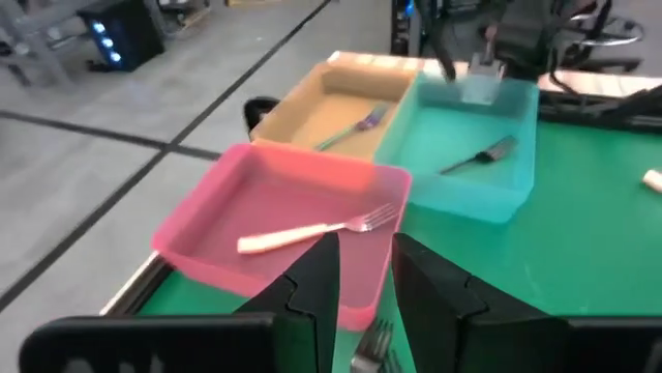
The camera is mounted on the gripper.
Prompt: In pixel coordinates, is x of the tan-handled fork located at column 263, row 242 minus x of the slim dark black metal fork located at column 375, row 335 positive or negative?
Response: negative

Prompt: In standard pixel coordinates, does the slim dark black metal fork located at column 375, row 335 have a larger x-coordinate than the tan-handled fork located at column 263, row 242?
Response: yes

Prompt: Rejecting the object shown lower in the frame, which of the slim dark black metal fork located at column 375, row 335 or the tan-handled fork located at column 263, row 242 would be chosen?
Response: the tan-handled fork

